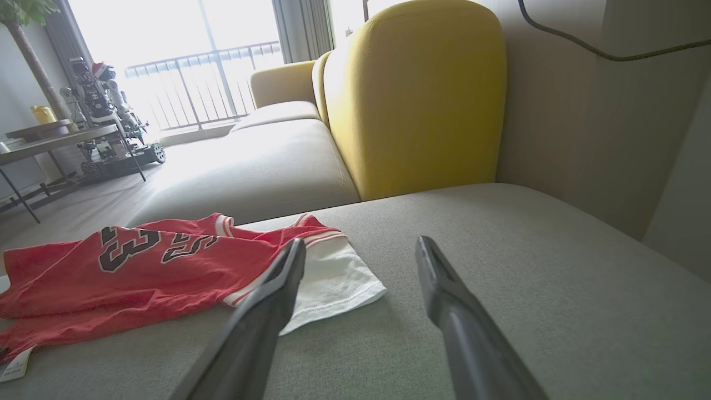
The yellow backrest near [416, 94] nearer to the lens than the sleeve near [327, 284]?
no
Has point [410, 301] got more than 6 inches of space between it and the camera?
yes
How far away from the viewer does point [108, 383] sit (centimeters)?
21.5
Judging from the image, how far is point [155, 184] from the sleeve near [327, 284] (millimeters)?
2342
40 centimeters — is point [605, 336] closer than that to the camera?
yes
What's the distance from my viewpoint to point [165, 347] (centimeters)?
24.0
